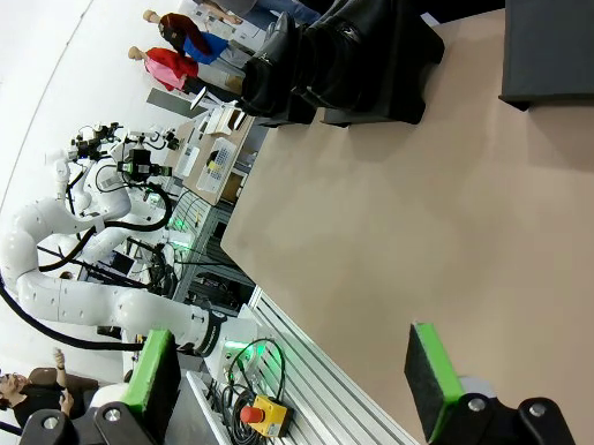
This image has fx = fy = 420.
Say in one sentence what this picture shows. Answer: A tan tabletop with black shoes on dark stands is seen past green-and-black gripper fingers, with a white robot arm and a busy workspace off to the side.
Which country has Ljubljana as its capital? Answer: Slovenia
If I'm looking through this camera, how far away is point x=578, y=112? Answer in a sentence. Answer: That's 0.389 m.
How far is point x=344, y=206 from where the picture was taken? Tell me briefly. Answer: Close to 0.716 m.
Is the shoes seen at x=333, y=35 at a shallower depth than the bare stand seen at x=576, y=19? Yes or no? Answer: no
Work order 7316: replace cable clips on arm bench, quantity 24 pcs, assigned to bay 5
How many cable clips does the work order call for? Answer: 24 pcs
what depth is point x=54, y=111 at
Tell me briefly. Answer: Approximately 2.948 m.
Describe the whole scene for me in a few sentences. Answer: Your gripper's green-and-black fingers reach over a mostly clear tan table, which holds black shoes on dark stands and another dark stand with nothing visible on it. To the left are white robot arms with black cables, along with a red and yellow emergency-stop style button beside a metal rail. In the background there are people or mannequins in colourful clothes, a cluttered desk and a seated person in a dark top.
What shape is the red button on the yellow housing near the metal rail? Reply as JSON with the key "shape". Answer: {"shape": "round"}
